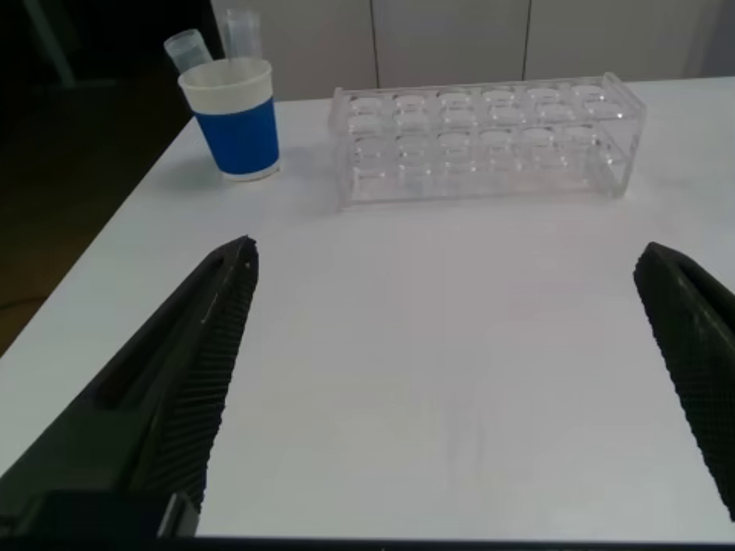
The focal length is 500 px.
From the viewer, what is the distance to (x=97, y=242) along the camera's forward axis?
0.417m

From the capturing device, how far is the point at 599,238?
353 mm

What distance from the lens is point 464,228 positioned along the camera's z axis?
1.239 feet

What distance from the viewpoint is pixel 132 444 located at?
0.230ft

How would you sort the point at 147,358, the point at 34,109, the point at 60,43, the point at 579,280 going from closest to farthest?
the point at 147,358 → the point at 579,280 → the point at 34,109 → the point at 60,43

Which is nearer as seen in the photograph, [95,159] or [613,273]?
[613,273]

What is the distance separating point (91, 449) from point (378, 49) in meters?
1.410

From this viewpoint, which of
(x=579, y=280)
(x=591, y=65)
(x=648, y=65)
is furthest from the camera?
(x=591, y=65)

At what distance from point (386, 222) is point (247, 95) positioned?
0.520ft

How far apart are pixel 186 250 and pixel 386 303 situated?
0.571ft

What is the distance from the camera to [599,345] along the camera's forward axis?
0.923ft

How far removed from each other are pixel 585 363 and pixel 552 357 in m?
0.019

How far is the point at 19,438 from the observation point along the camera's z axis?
0.922ft

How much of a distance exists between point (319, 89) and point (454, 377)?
117.9 centimetres

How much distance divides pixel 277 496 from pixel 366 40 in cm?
129.2

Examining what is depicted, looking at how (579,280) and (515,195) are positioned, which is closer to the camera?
(579,280)

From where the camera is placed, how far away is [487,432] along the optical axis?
24.9cm

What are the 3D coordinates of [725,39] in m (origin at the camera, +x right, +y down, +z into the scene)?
(0.856, -0.567, 1.117)

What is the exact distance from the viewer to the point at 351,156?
0.393 metres

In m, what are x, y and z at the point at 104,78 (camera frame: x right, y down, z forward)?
(-1.637, -1.233, 3.190)

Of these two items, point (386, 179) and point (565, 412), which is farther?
point (386, 179)

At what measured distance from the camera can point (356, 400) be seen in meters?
0.273

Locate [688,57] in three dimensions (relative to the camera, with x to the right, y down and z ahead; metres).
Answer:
(0.685, -0.466, 1.003)
